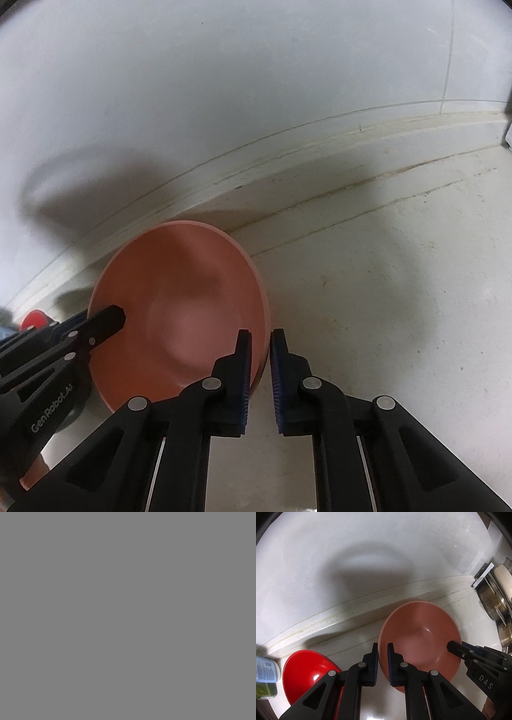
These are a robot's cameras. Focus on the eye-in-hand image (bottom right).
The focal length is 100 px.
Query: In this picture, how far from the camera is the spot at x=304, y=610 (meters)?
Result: Roughly 0.095 meters from the viewpoint.
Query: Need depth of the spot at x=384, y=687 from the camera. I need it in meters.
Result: That's 0.134 meters.
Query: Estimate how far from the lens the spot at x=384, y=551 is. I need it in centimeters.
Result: 8.0 centimeters or so.
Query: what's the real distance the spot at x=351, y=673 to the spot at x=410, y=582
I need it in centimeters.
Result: Somewhere around 14.5 centimeters.
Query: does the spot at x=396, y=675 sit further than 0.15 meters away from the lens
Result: nope
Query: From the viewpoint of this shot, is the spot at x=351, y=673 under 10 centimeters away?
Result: yep
